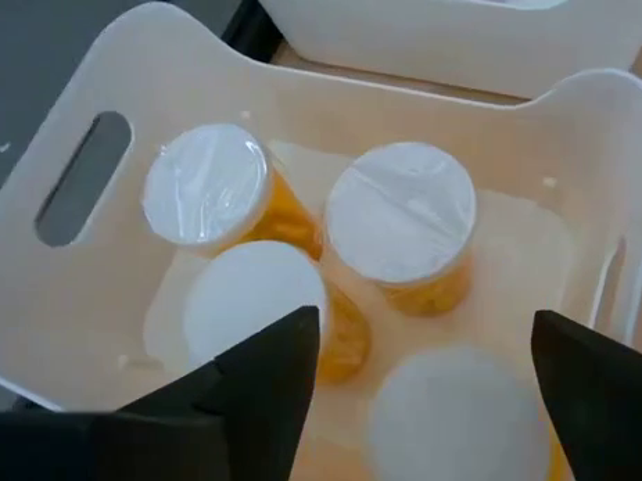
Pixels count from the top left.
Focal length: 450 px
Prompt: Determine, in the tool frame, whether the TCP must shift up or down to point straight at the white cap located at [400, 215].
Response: up

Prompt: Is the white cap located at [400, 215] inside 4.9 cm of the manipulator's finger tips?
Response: yes

